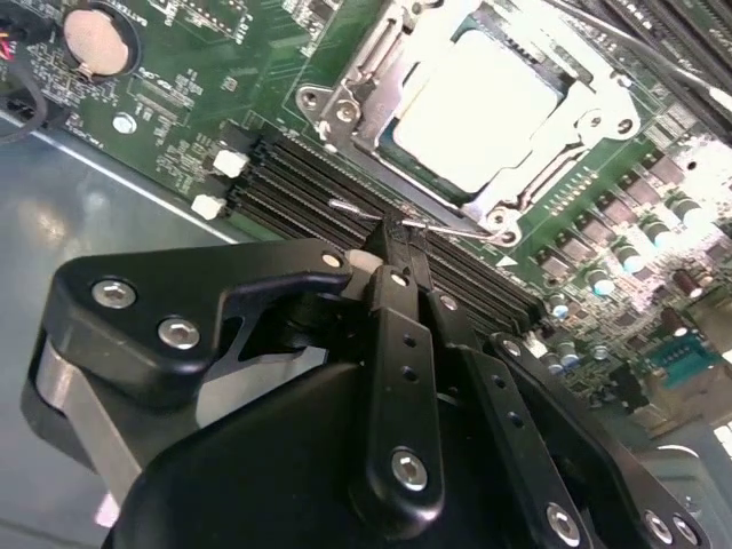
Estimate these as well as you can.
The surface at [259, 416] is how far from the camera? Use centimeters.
6.8
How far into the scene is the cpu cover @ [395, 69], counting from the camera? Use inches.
5.6
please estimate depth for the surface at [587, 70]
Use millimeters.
144
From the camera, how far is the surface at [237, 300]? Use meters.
0.086
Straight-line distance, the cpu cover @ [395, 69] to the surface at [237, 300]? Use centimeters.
9.6
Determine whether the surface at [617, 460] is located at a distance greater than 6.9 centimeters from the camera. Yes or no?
yes
